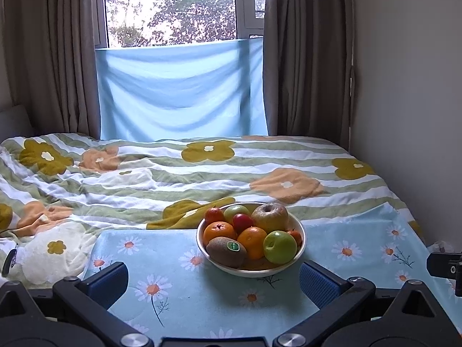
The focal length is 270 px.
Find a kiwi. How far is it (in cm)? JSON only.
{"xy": [226, 251], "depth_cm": 41.2}
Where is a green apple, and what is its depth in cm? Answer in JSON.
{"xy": [280, 247], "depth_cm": 39.9}
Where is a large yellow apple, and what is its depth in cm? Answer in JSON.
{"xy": [270, 217], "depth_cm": 46.8}
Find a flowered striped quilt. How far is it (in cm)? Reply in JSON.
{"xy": [146, 177], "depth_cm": 115.3}
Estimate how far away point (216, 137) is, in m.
1.477
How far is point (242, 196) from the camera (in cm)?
96.6
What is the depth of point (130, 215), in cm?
94.4
